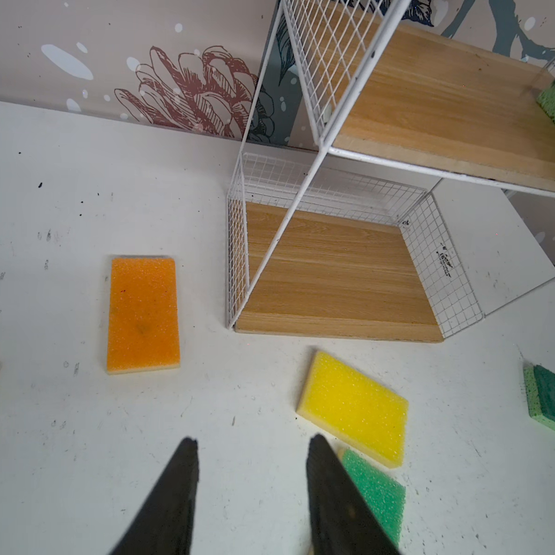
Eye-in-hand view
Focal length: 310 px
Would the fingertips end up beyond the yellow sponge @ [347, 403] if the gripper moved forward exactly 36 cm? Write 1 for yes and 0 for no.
1
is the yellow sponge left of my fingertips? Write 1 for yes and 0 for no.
0
